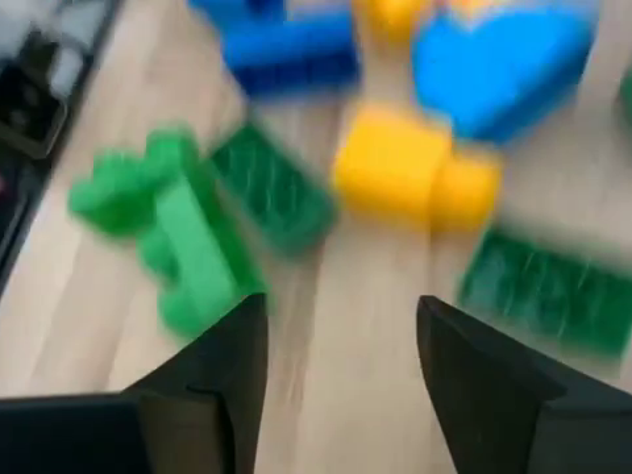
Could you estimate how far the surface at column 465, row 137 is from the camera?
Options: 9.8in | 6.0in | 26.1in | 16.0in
6.0in
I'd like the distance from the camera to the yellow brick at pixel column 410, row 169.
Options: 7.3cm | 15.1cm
15.1cm
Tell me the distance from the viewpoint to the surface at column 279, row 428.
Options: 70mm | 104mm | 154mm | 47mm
154mm
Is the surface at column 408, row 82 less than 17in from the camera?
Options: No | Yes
Yes
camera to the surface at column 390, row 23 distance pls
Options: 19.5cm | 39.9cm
19.5cm
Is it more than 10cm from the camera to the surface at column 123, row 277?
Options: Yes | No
Yes
